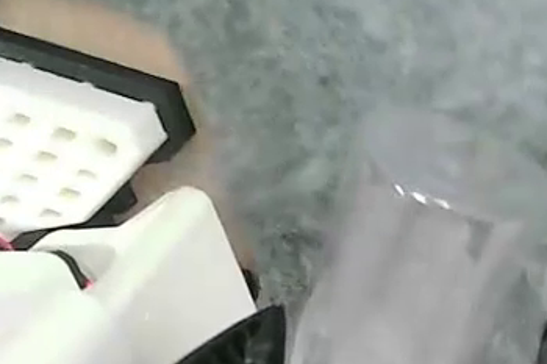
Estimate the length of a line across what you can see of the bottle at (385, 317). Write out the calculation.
True size ≈ 4.8 cm
Edge pixels: (310, 293), (481, 348)
Apparent size = √((481 − 310)² + (348 − 293)²) = 180 px
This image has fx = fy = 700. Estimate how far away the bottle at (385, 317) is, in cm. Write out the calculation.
Distance = focal length × true size / apparent size = 700 × 4.8 / 180 = 18.7 cm
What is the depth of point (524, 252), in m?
0.173
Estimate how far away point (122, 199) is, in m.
0.185
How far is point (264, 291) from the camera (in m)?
0.196
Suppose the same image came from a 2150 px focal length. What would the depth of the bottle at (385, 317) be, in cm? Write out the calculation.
Distance = focal length × true size / apparent size = 2150 × 4.8 / 180 = 57.3 cm
